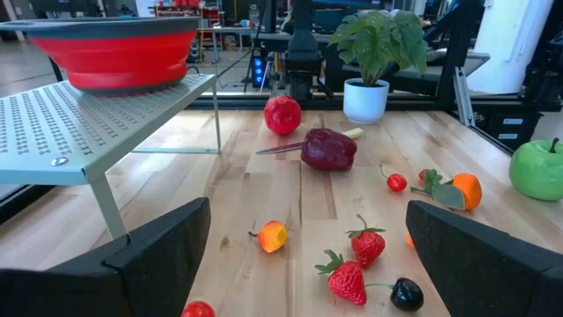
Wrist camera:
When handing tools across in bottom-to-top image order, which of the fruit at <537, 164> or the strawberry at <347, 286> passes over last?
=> the fruit
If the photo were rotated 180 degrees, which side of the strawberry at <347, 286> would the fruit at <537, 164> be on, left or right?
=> left
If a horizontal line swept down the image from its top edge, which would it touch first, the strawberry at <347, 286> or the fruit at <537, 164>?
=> the fruit
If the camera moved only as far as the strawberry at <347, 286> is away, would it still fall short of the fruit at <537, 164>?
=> yes
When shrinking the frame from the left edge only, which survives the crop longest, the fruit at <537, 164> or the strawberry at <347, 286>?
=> the fruit
